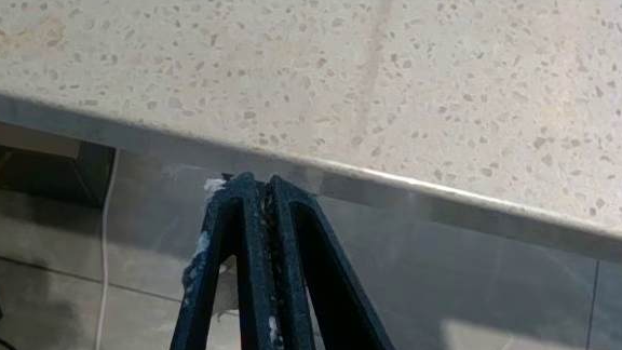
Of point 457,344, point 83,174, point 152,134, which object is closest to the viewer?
point 152,134

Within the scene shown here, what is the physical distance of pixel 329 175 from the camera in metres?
0.269

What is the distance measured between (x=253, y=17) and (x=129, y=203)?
2.765 ft

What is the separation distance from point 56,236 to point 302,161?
0.875 metres

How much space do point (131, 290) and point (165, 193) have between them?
16.2 centimetres

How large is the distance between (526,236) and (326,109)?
0.307 ft

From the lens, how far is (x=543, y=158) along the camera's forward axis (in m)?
0.281

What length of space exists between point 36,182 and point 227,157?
0.805 m

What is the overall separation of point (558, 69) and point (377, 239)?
0.801 m

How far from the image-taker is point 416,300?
3.492ft

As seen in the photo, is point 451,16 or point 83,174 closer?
point 451,16

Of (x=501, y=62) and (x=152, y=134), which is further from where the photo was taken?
(x=501, y=62)

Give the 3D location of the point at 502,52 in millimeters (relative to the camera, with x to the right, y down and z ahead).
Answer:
(73, -47, 291)

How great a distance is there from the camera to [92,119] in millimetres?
258

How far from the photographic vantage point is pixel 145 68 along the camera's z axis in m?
0.263

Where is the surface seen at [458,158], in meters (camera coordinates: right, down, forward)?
(0.054, -0.005, 0.275)

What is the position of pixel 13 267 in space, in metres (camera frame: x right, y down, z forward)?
(-0.462, 0.143, 1.015)

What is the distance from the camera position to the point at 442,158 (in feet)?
0.898

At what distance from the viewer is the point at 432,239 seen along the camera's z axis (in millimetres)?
1096

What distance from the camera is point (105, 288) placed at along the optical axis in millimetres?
1028

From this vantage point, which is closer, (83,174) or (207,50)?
(207,50)

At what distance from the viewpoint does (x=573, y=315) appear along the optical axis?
1090 mm

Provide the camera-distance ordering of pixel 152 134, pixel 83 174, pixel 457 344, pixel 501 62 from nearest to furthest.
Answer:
1. pixel 152 134
2. pixel 501 62
3. pixel 83 174
4. pixel 457 344
